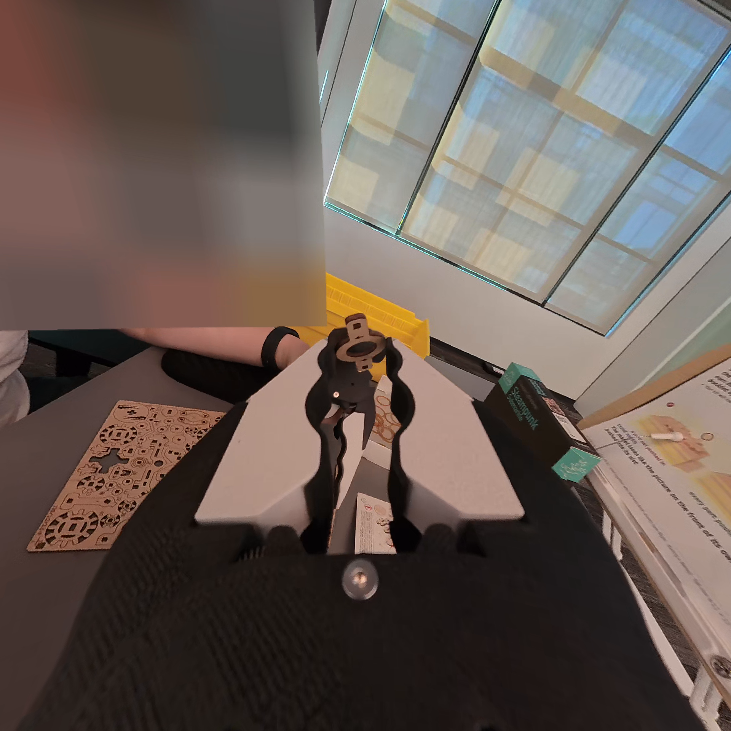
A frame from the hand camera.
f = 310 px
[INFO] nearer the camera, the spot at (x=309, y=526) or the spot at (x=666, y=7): spot at (x=309, y=526)
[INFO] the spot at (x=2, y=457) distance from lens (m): 0.264
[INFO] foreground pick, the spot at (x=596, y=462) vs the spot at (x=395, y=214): spot at (x=596, y=462)
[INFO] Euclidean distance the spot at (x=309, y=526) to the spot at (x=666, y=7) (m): 3.654
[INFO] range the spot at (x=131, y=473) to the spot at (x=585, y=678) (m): 0.361
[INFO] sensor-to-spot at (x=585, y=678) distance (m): 0.040
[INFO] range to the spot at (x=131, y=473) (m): 0.292
